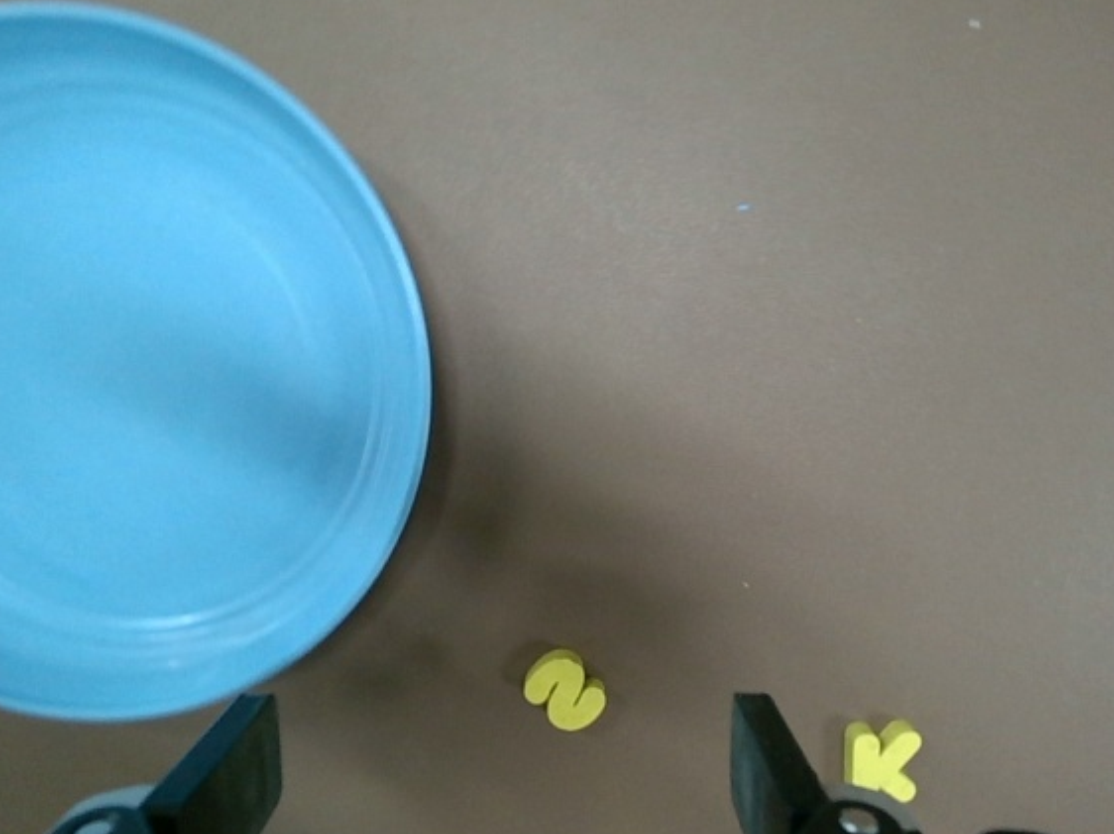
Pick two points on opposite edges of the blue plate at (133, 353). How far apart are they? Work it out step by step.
True size ≈ 19.1 cm
Edges: (173, 28), (173, 712)
Apparent size = 712 − 28 = 684 px
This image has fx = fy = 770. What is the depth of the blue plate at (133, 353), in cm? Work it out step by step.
Distance = focal length × true size / apparent size = 770 × 19.1 / 684 = 21.5 cm
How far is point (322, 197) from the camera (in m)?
0.218
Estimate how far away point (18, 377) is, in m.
0.231
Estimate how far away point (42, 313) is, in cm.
22.9
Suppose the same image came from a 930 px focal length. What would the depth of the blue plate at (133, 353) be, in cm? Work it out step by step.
Distance = focal length × true size / apparent size = 930 × 19.1 / 684 = 26.0 cm
